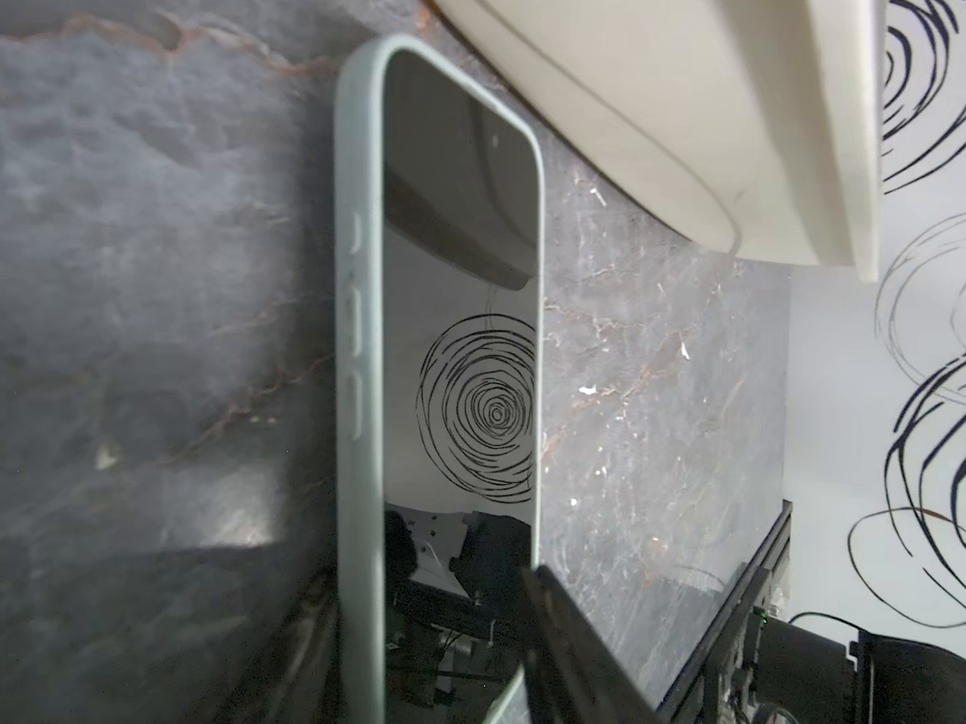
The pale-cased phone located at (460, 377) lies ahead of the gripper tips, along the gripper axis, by 3.5 cm.
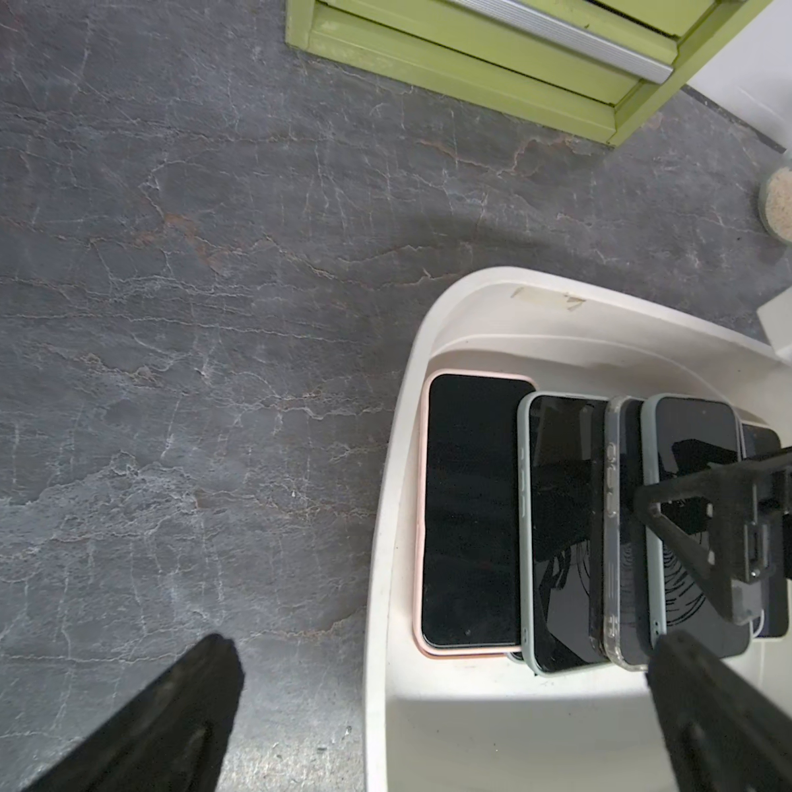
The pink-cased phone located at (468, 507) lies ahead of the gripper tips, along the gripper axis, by 13.9 cm.
